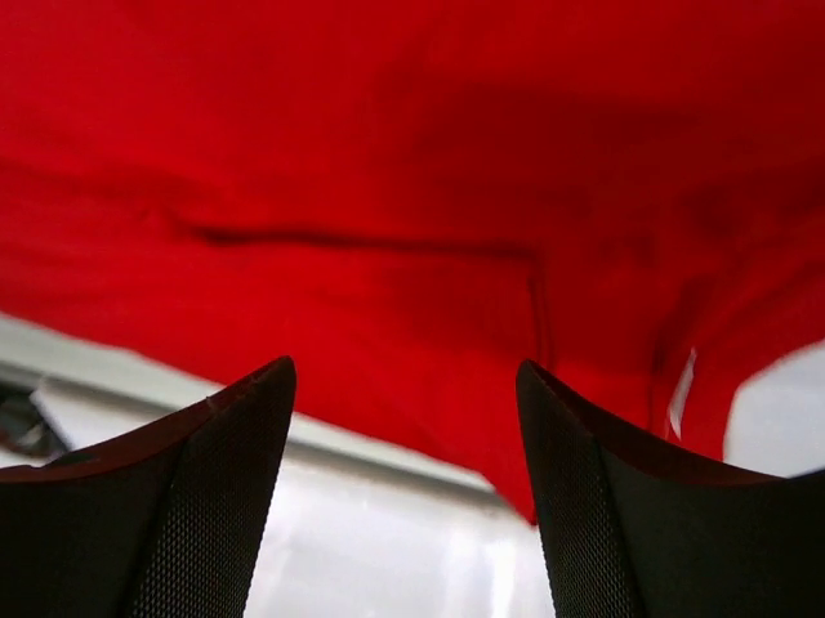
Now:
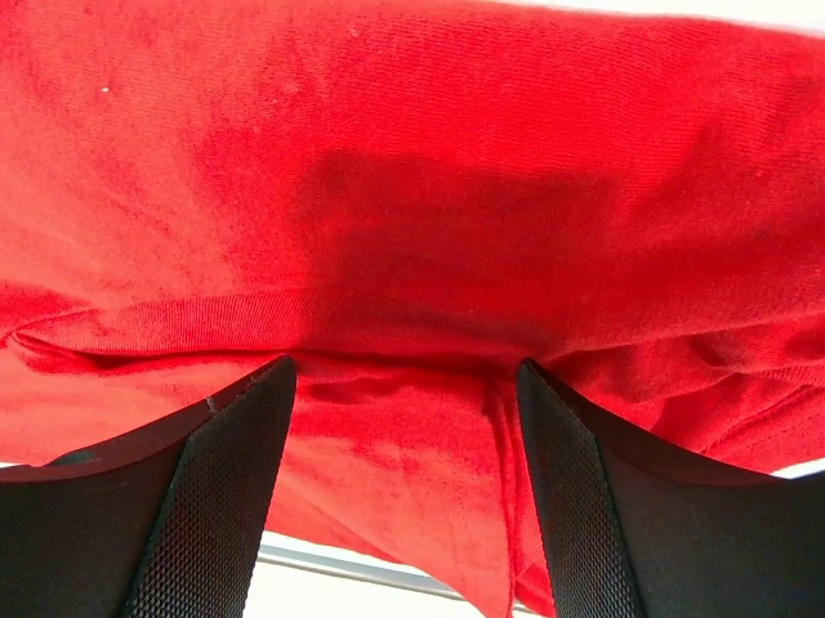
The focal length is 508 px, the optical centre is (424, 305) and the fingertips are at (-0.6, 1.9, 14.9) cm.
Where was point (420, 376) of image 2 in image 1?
[465, 264]
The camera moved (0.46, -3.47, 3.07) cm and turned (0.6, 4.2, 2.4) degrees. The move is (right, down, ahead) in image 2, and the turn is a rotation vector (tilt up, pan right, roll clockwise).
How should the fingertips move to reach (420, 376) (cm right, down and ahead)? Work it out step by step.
Match in image 1: (465, 264)
Lens distortion: small
Without the rotation = (465, 264) rotated by (-0.6, -4.2, -2.4) degrees = (426, 269)
Shift in y = 269 - 376 = -107 px
Pixels from centre = 269 - 305 = -36 px
Depth = (focal length * move down - pixels from centre * move ahead) / shift = (508 * (-3.47) - (-36) * 3.07) / (-107) = (-1762.76 - (-110.52)) / (-107) = -1652.24 / (-107) = 15.4 cm
Right of the camera = (x - centre x) * depth / focal length = (420 - 424) * 15.4 / 508 = -0.1 cm
Down from the camera = (y - centre y) * depth / focal length = (376 - 305) * 15.4 / 508 = 2.2 cm
Offset = (right, down, depth) - fingertips = (-0.1, 2.2, 15.4) - (-0.6, 1.9, 14.9) = (0.5, 0.3, 0.5) cm
Between the fingers? yes
